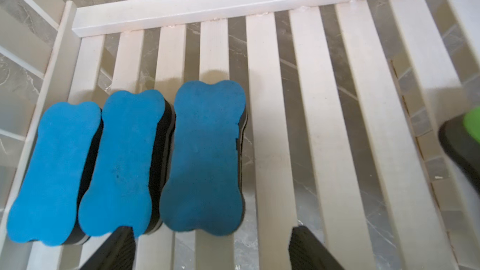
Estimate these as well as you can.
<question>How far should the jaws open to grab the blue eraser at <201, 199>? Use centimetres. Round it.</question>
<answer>That'd be about 3 centimetres.</answer>
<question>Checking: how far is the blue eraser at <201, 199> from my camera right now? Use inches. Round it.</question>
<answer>Close to 4 inches.</answer>
